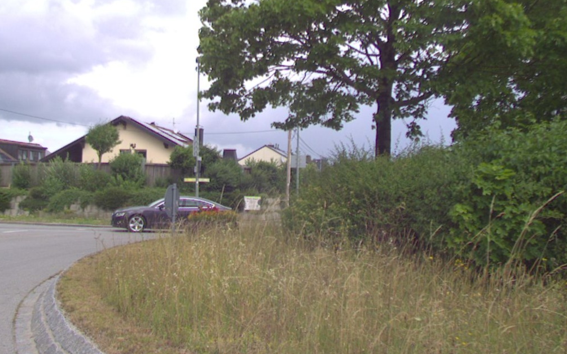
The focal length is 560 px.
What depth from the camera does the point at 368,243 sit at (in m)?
7.75

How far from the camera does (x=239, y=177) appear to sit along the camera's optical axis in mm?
32289

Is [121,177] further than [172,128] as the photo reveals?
No

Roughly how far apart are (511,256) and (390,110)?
227 inches

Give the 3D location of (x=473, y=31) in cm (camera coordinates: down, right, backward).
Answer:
(-216, 284, -885)

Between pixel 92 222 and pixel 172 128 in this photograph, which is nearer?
pixel 92 222

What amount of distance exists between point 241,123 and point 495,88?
465 centimetres

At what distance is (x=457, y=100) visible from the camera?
52.0 ft

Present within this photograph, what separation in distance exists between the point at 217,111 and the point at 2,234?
1323cm

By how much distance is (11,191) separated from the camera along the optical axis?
32723mm

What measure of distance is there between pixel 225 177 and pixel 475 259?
83.1 feet

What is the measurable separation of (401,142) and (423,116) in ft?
3.05

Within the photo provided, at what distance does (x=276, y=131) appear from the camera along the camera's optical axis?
13.4 metres

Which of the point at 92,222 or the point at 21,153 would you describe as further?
the point at 21,153

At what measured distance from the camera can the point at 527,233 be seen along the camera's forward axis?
5.96 meters

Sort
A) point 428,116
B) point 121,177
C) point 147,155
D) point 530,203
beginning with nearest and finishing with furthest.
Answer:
point 530,203 < point 428,116 < point 121,177 < point 147,155

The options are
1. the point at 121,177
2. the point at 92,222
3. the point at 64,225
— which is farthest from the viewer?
the point at 121,177

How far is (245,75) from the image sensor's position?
393 inches

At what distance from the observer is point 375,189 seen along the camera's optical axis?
770cm

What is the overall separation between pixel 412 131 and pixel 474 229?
371 cm

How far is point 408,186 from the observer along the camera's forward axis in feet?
24.9

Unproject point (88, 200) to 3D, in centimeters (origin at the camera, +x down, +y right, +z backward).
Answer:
(124, -1062, -2976)

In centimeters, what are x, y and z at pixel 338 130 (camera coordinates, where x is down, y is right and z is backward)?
(-108, 127, -1347)
